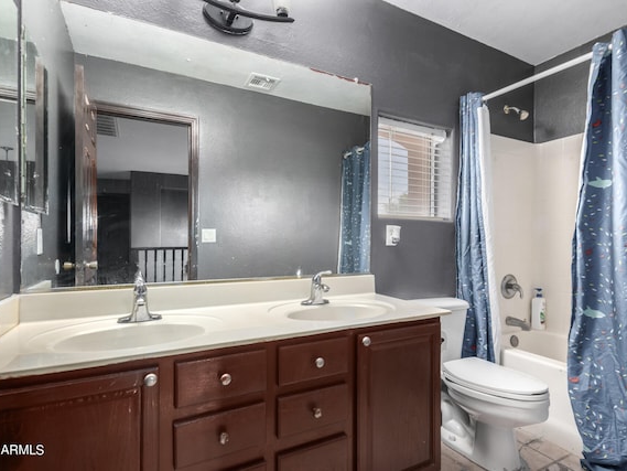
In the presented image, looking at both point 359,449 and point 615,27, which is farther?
point 615,27

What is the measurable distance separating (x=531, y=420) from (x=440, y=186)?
1.34m

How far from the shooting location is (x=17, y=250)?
1133 millimetres

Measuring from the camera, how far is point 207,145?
149 centimetres

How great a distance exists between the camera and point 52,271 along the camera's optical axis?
1239 mm

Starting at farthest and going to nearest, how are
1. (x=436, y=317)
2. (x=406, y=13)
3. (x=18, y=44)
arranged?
(x=406, y=13) > (x=436, y=317) > (x=18, y=44)

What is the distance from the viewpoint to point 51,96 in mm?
1252

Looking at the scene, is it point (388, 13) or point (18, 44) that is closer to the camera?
point (18, 44)

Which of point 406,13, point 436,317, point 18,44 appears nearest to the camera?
point 18,44

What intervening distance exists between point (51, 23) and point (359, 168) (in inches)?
54.7

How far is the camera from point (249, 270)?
1558 millimetres

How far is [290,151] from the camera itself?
168 cm

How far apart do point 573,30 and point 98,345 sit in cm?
307

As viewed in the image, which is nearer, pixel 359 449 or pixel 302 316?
pixel 359 449

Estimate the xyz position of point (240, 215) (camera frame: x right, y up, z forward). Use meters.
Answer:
(-0.32, 0.09, 1.55)

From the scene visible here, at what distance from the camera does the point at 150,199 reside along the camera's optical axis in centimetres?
139

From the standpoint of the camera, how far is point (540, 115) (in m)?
2.63

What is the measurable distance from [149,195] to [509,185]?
2393mm

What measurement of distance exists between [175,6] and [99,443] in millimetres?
1578

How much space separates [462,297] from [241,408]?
5.21 feet

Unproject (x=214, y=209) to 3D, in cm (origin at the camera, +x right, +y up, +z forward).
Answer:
(-43, 11, 150)

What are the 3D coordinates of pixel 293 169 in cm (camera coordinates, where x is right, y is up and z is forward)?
(-10, 32, 169)

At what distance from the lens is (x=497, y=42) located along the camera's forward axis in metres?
2.32
